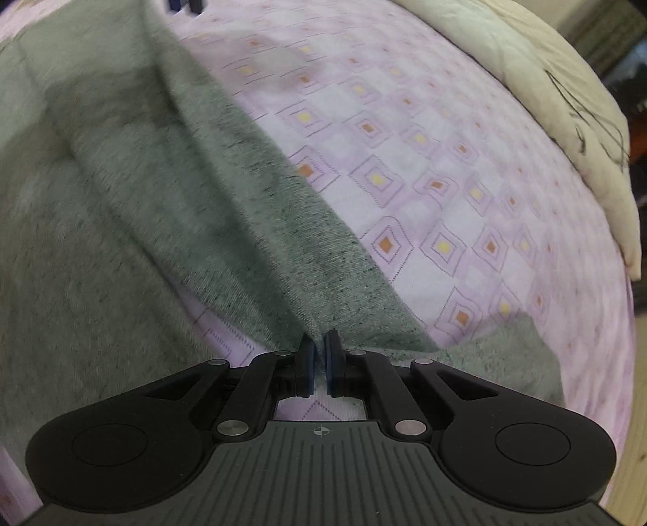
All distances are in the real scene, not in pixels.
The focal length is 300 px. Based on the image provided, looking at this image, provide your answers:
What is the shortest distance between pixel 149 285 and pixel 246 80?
0.654 ft

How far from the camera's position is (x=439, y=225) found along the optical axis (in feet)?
0.73

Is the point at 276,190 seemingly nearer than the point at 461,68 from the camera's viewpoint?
Yes

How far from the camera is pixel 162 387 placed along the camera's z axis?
7.1 cm

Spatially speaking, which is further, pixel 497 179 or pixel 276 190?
pixel 497 179

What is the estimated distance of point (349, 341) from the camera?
0.453ft

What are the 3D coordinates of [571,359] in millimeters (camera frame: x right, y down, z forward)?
(279, 98, 240)

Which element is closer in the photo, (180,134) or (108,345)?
(108,345)

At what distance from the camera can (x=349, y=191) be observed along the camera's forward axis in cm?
20.7

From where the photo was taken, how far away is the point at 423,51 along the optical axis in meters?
0.35

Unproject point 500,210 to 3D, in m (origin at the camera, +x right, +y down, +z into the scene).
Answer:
(0.183, -0.063, 0.266)

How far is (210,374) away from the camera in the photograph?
0.260 ft

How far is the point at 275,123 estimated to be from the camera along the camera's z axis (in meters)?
0.21

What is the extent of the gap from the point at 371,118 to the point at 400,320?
193mm

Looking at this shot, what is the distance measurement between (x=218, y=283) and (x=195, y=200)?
0.05m

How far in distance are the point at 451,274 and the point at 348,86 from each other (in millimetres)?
203

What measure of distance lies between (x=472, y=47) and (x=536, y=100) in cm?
15.9

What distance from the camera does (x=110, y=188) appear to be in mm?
131

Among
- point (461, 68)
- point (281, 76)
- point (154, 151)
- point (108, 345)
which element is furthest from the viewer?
point (461, 68)

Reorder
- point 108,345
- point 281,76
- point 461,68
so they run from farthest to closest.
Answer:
point 461,68 > point 281,76 > point 108,345

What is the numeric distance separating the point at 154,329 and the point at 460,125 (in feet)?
1.18

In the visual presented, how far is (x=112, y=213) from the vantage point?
0.424ft

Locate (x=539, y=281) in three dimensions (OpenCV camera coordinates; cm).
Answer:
(22.4, 1.0, 25.3)
